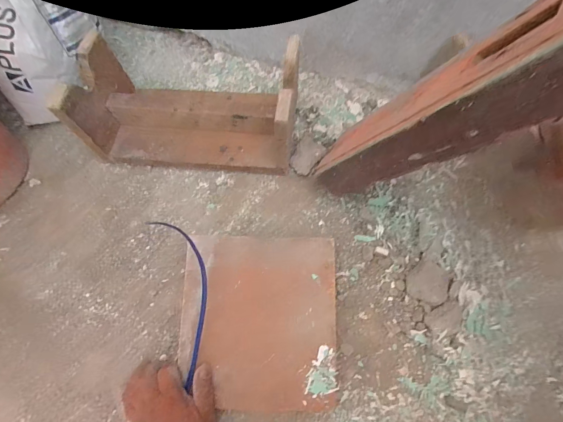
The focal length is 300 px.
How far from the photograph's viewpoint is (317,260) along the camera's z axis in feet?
1.451

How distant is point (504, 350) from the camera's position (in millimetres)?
428

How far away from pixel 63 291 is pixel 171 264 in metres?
0.181

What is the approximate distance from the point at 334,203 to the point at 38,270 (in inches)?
20.30

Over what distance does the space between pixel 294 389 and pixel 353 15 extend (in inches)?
21.71

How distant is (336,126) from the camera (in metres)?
0.557

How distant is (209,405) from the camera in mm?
394

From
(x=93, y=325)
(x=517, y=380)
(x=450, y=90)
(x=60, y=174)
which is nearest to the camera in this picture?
(x=450, y=90)

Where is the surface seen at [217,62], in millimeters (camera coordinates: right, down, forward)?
(-137, -315, 639)

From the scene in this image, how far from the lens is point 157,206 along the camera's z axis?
1.773 ft

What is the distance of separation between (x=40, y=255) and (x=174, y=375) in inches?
12.96

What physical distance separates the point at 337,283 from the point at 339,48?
15.65 inches

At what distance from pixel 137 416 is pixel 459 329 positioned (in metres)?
0.453

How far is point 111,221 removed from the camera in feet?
1.738

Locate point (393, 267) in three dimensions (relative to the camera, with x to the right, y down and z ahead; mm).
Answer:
(173, 87, 465)

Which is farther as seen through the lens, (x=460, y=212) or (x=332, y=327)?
(x=460, y=212)

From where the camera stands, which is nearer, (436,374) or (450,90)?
(450,90)

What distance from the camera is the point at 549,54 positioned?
0.187 meters

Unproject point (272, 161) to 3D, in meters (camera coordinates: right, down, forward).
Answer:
(-0.015, -0.086, 0.530)

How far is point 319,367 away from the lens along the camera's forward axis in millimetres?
412

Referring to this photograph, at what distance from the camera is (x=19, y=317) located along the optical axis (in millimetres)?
488

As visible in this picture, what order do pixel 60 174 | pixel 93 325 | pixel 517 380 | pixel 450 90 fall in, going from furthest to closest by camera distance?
pixel 60 174, pixel 93 325, pixel 517 380, pixel 450 90

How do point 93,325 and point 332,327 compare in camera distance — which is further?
point 93,325
